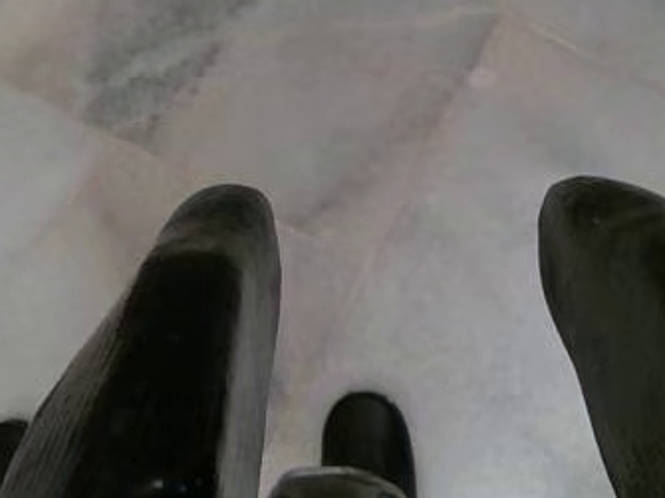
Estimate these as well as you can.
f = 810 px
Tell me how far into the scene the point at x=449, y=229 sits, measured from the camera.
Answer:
26.0 inches.
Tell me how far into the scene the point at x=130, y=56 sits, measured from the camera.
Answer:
27.9 inches.
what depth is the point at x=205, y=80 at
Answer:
27.5 inches.
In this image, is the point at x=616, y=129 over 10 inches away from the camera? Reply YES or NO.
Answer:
YES.
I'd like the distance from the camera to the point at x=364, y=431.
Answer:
24.8 inches.
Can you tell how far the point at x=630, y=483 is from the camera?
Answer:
3.2 inches.
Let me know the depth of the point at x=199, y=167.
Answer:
27.2 inches.
